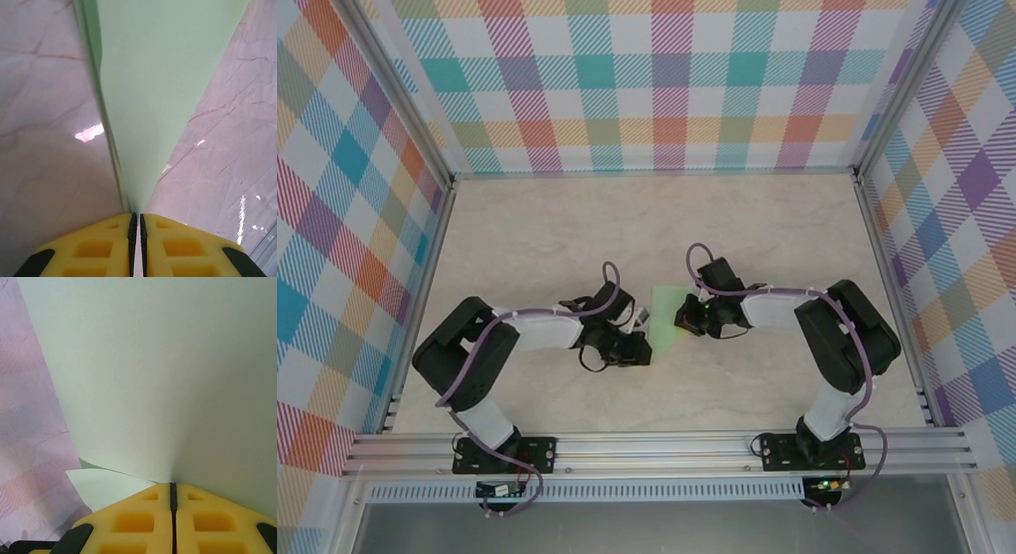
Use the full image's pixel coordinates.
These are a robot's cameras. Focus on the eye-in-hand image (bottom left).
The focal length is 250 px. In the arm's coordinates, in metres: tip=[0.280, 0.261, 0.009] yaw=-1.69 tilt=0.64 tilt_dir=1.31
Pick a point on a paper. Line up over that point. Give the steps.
Paper: pixel (173, 364)
Going straight down, the gripper lands at: (177, 493)
Error right in the image ≈ 0.000 m
Error up in the image ≈ 0.050 m
Image right, in the arm's axes = (cos(yaw), sin(yaw)) = (cos(-1.69), sin(-1.69)) = (-0.119, -0.993)
Image up, in the arm's axes = (-sin(yaw), cos(yaw)) = (0.993, -0.119)
Move = error right × image right + error up × image up = 0.000 × (-0.119, -0.993) + 0.050 × (0.993, -0.119) = (0.050, -0.006) m
Goal = tip + move = (0.280, 0.261) + (0.050, -0.006) = (0.330, 0.255) m
Length of the move = √(0.050² + (-0.006)²) = 0.050 m
Lined up before moving (within 0.02 m)? 0.050 ≥ 0.02, so no
